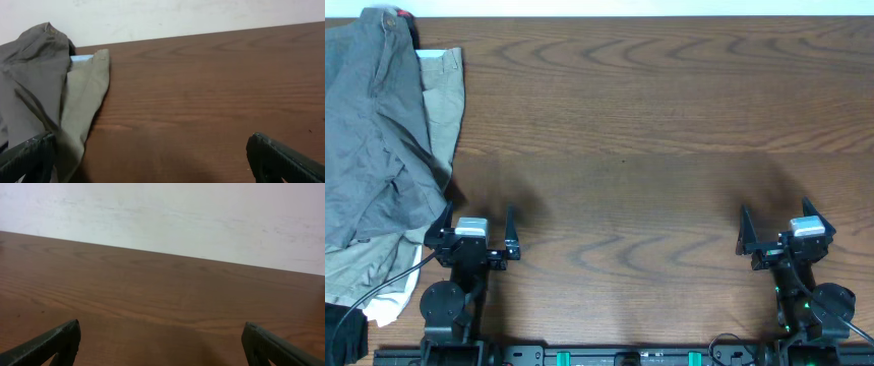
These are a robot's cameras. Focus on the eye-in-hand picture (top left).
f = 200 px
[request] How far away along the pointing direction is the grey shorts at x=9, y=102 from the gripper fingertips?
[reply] Estimated 12.3 cm.
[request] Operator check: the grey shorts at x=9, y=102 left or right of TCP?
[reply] Left, no doubt.
